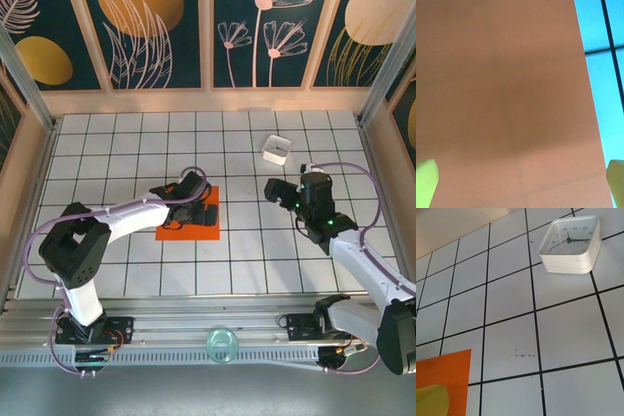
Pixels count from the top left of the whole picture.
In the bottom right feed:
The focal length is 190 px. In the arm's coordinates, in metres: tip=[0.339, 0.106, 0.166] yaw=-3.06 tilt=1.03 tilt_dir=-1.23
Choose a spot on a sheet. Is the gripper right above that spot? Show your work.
Sheet: pixel (434, 374)
Where the gripper would land: (590, 413)
Gap right in the picture ≈ -0.266 m
Gap up in the picture ≈ 0.074 m
Picture right, in the arm's axes = (cos(yaw), sin(yaw)) = (cos(-3.06), sin(-3.06)) = (-0.997, -0.082)
Picture up, in the arm's axes = (-sin(yaw), cos(yaw)) = (0.082, -0.997)
Move = gap right × picture right + gap up × picture up = -0.266 × (-0.997, -0.082) + 0.074 × (0.082, -0.997) = (0.271, -0.052) m
Goal = tip + move = (0.339, 0.106) + (0.271, -0.052) = (0.610, 0.054) m
Length of the move = √(0.271² + (-0.052)²) = 0.276 m
Lined up (within 0.02 m)? 0.276 ≥ 0.02, so no
